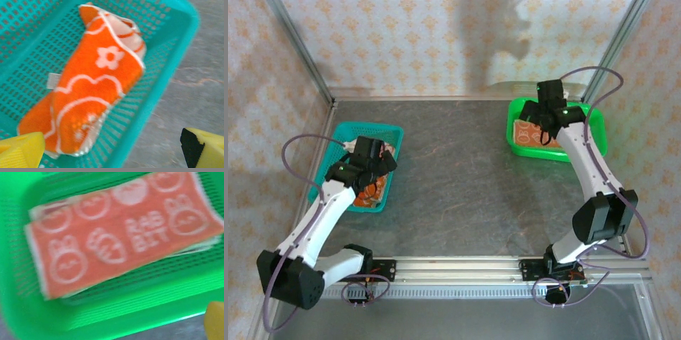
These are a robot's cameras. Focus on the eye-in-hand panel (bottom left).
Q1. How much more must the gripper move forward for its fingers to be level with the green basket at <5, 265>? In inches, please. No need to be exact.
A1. approximately 6 inches

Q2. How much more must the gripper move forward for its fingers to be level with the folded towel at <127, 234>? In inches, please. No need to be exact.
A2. approximately 8 inches

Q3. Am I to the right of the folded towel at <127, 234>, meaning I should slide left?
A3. no

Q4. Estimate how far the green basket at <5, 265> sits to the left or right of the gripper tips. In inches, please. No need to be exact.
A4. 4 inches left

